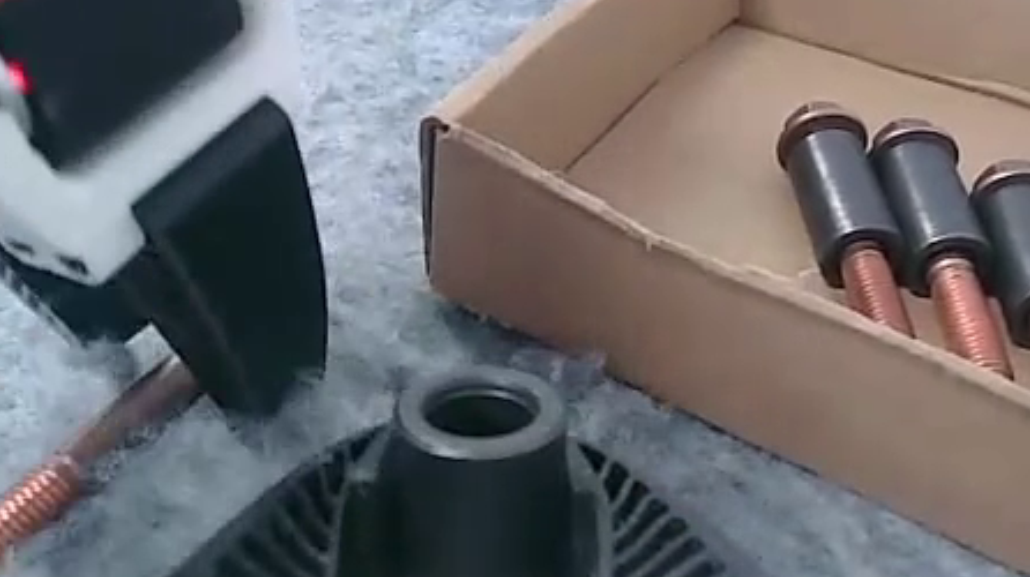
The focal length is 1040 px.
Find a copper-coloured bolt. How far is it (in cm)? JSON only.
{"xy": [853, 229], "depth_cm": 22.0}
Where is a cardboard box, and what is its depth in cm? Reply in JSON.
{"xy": [610, 213], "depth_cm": 17.7}
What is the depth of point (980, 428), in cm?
16.0
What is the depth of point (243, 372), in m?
0.16
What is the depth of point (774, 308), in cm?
16.7
